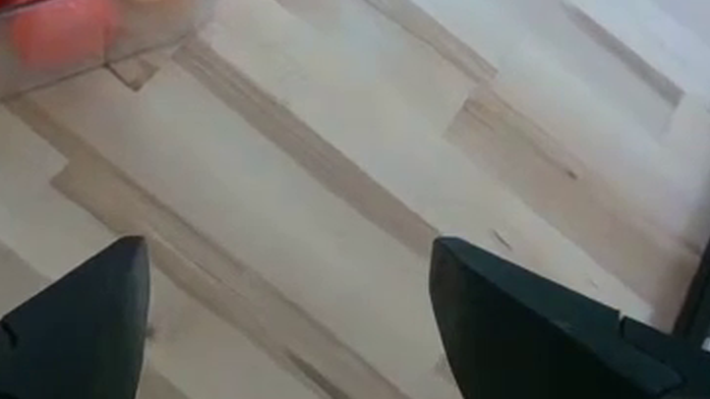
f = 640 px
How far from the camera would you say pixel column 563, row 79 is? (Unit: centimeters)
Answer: 37.8
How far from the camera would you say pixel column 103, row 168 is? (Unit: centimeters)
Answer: 26.8
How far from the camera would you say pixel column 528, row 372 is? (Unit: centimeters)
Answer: 8.4
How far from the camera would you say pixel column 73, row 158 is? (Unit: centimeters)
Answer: 26.4
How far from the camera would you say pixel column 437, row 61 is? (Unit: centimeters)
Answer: 34.9
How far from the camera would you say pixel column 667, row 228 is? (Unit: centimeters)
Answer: 37.5
